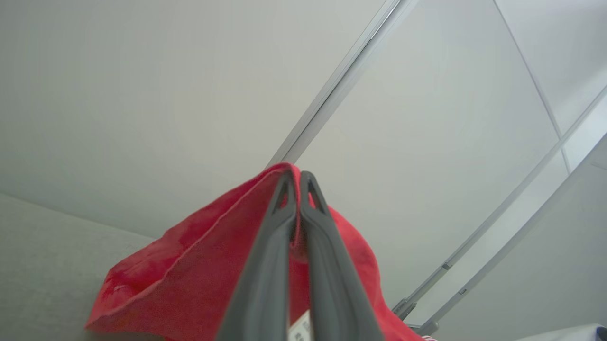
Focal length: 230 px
Is the camera closer to point (497, 309) than to point (142, 132)?
no
Distance from camera: which is greater, point (427, 177) or point (104, 231)?
point (427, 177)
Depth reading at point (563, 160) (centimeters)?
roughly 98.8 cm
Guess how far point (446, 29) is from the lens. (Unit: centimeters)
roughly 64.9 cm
what depth is point (467, 70) at
(Unit: centimeters)
roughly 71.9 cm
